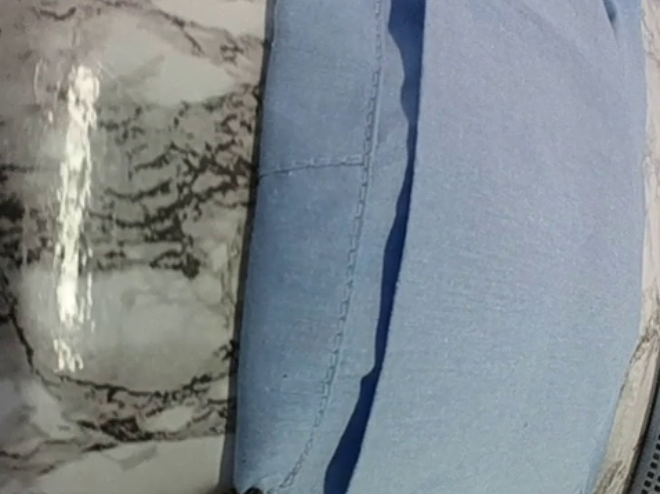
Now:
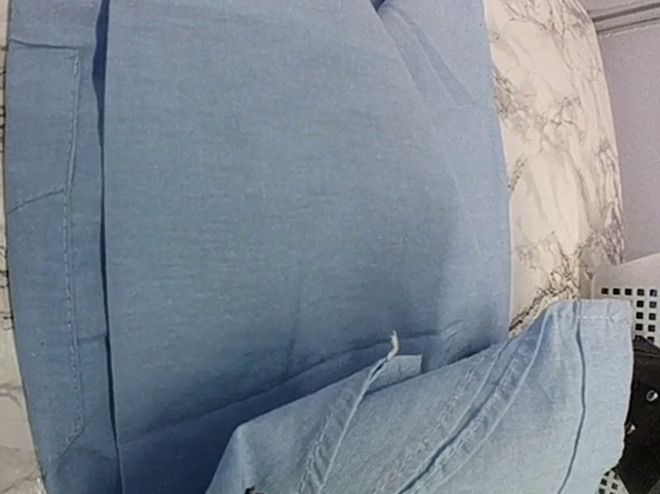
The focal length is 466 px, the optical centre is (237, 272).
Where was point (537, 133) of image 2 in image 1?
[655, 178]
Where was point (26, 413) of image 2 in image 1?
out of view
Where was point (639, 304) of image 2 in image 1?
out of view
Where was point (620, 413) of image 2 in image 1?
out of view
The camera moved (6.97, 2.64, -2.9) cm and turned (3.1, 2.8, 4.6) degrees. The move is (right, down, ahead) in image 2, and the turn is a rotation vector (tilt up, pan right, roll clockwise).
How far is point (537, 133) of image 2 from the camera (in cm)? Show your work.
Match in image 1: (655, 178)
Lens distortion: too large to triangulate
Depth ≈ 30.7 cm
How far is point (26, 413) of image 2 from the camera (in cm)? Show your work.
Match in image 1: out of view, so can't triangulate
Depth ≈ 12.7 cm
